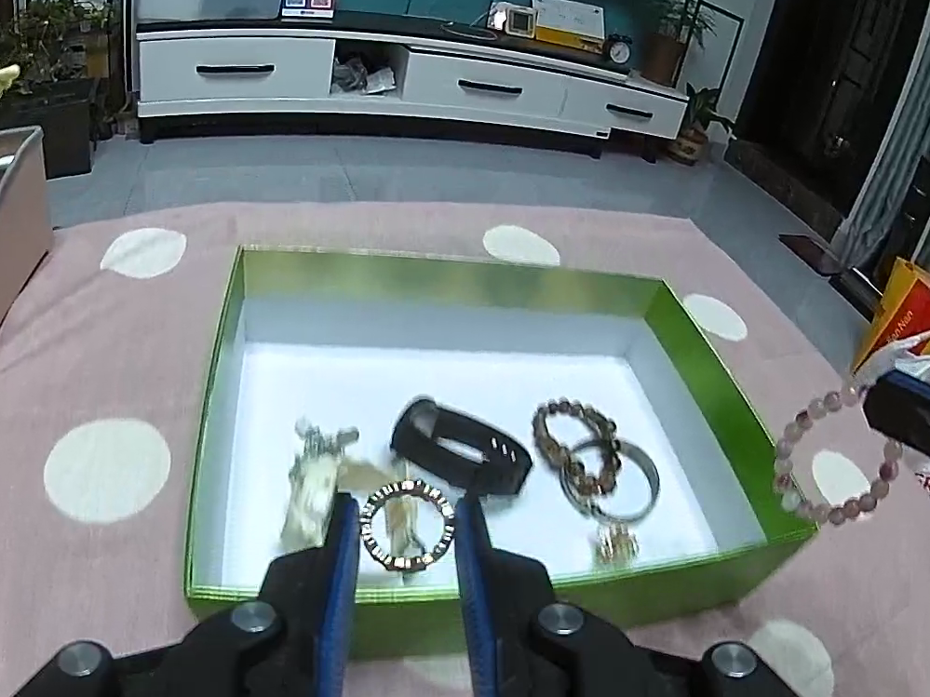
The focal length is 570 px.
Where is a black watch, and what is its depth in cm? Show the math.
Pixel: (505, 464)
Endpoints: (398, 419), (524, 482)
Apparent span = √((524 - 398)² + (482 - 419)²) = 141 px
Actual span ≈ 7.1 cm
Depth = focal length · actual span / apparent span = 570 · 7.1 / 141 = 28.7 cm
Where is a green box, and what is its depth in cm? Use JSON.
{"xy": [349, 288], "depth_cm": 33.3}
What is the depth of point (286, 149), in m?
1.650
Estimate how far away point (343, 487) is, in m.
0.270
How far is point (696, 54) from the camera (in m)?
2.078
